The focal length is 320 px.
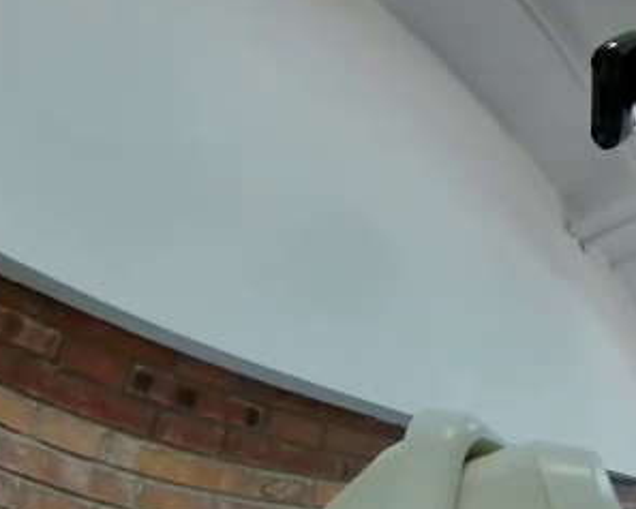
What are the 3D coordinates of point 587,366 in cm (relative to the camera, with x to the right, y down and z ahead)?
(110.2, 41.5, 97.6)

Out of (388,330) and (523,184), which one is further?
(523,184)

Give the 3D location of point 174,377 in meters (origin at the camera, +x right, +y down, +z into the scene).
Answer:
(-0.257, 0.192, 0.558)

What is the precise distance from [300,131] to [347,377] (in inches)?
21.61

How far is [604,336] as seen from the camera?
1217 millimetres

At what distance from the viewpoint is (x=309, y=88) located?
0.88 m

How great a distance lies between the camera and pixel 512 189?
4.225 ft

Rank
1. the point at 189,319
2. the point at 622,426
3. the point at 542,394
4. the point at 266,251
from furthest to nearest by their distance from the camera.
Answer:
the point at 622,426 → the point at 542,394 → the point at 266,251 → the point at 189,319

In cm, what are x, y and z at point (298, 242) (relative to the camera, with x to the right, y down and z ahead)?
(-3.4, -2.1, 63.0)

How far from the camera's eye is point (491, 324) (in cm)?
77.8

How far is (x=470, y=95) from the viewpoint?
1.52 meters

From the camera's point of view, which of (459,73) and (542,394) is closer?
(542,394)

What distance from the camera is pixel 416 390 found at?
0.57 meters

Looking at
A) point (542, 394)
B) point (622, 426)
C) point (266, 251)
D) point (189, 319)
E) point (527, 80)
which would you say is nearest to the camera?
point (189, 319)

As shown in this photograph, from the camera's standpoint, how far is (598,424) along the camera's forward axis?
2.712 feet

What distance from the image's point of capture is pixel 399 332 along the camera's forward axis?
2.048 ft

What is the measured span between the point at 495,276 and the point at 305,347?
66.6 cm

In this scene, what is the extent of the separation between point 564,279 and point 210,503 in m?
1.52

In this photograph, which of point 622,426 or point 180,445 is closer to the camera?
point 180,445

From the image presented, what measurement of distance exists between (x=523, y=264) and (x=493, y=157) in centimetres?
54.5

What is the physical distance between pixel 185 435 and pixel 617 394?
1.82 meters

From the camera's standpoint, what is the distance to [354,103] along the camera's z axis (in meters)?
0.95

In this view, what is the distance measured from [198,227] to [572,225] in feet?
6.13
